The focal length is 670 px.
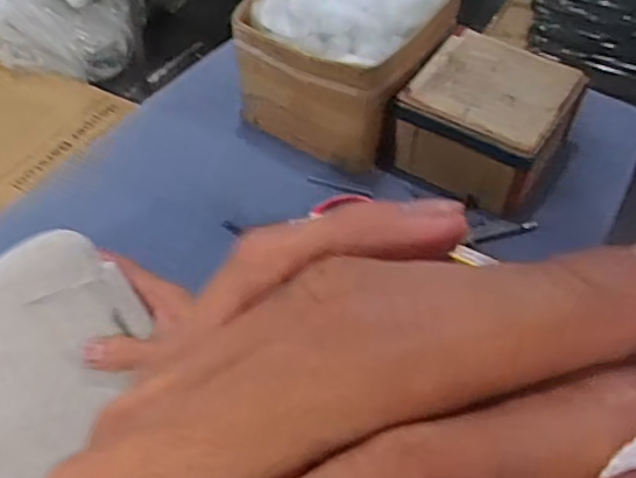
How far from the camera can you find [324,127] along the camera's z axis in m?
0.989

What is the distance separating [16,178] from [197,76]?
0.973m

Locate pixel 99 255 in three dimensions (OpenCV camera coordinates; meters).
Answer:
(-0.161, 0.012, 0.495)

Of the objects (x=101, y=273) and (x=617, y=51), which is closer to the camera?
(x=101, y=273)

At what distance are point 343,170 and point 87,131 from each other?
1344mm

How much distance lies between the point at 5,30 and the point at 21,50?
3.14 inches

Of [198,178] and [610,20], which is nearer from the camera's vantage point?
[198,178]

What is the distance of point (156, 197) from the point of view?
1.050 metres

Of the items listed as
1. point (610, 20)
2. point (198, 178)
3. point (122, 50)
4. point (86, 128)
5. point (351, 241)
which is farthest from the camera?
point (122, 50)

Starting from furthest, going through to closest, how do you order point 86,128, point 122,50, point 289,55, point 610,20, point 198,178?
1. point 122,50
2. point 86,128
3. point 610,20
4. point 198,178
5. point 289,55

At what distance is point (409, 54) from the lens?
95.5 cm

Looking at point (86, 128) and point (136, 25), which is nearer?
point (86, 128)

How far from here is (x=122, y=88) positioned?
7.992ft

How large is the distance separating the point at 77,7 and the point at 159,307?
2214 mm

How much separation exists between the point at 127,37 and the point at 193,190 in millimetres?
1628

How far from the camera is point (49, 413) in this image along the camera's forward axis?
1.609 feet

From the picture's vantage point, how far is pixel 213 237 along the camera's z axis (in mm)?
967

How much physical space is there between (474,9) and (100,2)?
1.409m

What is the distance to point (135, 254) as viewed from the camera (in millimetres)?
975

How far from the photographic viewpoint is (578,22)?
6.439 ft

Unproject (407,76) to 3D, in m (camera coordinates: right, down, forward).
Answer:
(0.131, -0.239, 0.989)

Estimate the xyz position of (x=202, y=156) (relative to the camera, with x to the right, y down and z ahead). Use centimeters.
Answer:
(-18.8, -13.3, 108.9)

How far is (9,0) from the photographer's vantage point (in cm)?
229.7
